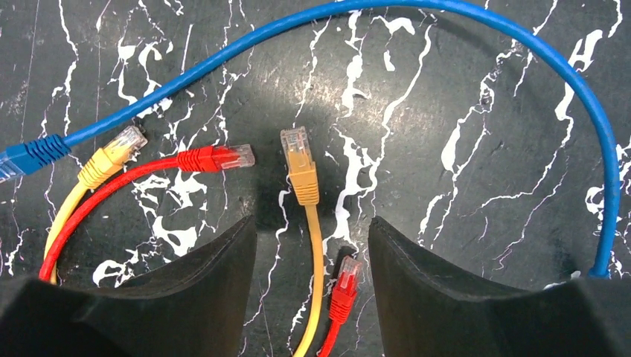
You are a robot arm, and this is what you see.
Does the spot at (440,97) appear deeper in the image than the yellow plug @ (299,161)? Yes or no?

yes

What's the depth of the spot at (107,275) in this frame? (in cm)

Approximately 20.2 cm.

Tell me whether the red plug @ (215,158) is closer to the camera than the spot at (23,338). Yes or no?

no

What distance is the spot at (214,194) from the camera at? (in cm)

Estimated at 19.5 cm.

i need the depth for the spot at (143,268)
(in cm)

The depth is 20.2 cm.

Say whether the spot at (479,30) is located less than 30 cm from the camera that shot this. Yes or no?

yes

